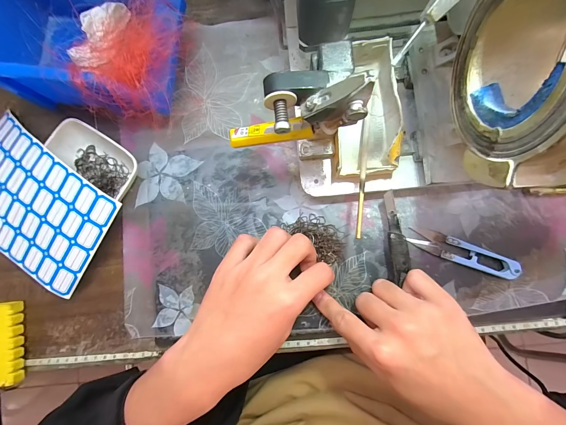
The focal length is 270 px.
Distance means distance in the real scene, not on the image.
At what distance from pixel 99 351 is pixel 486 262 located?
1.327ft

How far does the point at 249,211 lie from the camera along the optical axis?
0.284 m

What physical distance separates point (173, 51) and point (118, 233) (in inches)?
7.55

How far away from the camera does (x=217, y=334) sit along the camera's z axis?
0.658ft

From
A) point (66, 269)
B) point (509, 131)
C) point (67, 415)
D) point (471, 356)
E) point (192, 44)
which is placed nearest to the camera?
point (509, 131)

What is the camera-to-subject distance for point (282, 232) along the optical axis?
22.6 centimetres

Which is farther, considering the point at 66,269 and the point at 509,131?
the point at 66,269

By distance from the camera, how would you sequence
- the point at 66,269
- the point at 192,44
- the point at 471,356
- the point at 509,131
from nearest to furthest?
the point at 509,131 < the point at 471,356 < the point at 66,269 < the point at 192,44

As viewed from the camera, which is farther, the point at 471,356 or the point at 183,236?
the point at 183,236

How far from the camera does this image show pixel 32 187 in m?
0.272

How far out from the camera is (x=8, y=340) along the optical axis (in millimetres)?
271

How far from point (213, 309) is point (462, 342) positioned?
188 mm

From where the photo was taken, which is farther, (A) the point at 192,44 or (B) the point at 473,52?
(A) the point at 192,44

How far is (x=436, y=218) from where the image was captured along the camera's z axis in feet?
0.885

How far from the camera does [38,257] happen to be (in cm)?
27.6

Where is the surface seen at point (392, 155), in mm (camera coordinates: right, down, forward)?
(94, -49, 231)

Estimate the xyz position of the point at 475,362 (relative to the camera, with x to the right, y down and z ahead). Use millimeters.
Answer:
(139, 109, 195)

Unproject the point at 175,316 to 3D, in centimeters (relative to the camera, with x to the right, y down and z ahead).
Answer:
(-11.0, 10.7, 27.7)

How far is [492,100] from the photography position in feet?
0.502

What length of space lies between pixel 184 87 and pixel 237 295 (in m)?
0.234

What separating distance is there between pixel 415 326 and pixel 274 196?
0.169 m

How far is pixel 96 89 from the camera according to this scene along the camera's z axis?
8.71 inches

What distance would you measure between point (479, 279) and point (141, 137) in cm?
38.0
